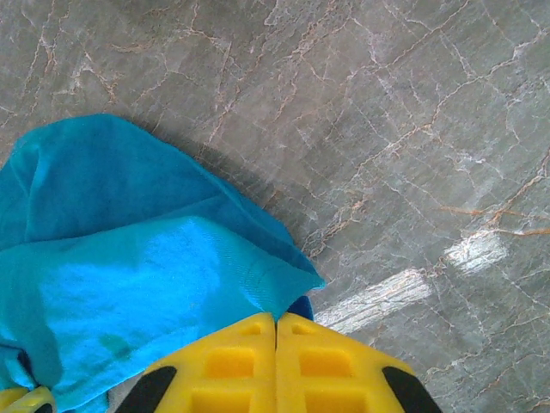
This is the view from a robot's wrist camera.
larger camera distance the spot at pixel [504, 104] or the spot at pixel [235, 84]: spot at pixel [235, 84]
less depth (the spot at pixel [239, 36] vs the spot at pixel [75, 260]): spot at pixel [239, 36]
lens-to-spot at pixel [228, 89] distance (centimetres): 18
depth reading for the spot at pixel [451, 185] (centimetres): 17
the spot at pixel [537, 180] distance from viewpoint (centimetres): 16
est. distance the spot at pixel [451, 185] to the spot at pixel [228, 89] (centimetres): 13
